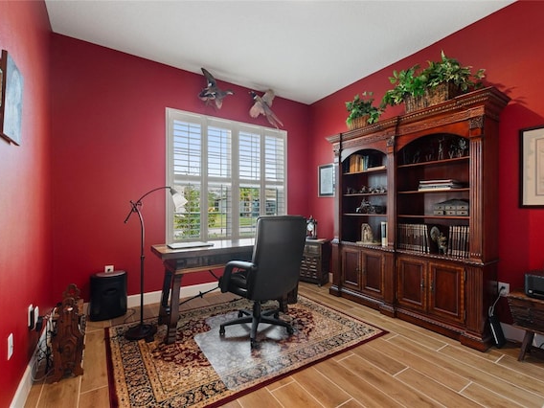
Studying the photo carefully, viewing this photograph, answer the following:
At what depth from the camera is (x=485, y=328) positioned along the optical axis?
92.1 inches

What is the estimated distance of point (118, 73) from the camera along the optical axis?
3.30 m

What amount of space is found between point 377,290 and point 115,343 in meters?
2.73

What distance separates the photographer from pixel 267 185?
451 cm

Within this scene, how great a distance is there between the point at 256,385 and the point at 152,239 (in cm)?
227

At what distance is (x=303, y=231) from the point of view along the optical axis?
2507mm

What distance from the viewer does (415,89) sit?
108 inches

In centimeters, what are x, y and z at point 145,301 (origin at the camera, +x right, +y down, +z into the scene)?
(-155, 119, 340)

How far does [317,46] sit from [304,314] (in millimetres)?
3044

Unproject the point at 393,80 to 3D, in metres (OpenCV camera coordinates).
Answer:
(1.31, -1.33, 2.95)

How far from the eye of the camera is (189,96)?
148 inches

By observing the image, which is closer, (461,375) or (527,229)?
(461,375)

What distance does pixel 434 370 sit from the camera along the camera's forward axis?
2018mm

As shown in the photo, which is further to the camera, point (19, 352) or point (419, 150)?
point (419, 150)

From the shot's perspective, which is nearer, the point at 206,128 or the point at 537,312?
the point at 537,312

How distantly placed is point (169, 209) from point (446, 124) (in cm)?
326

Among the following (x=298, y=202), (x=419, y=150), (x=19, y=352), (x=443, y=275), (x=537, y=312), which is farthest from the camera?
(x=298, y=202)

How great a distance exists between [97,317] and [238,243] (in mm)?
1680

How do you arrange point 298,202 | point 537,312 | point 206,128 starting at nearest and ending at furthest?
point 537,312, point 206,128, point 298,202

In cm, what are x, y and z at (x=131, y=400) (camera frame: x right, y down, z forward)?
(-87, 123, 173)

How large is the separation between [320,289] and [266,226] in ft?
7.16

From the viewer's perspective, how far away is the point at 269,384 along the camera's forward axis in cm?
188

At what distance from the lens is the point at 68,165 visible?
3.03 meters
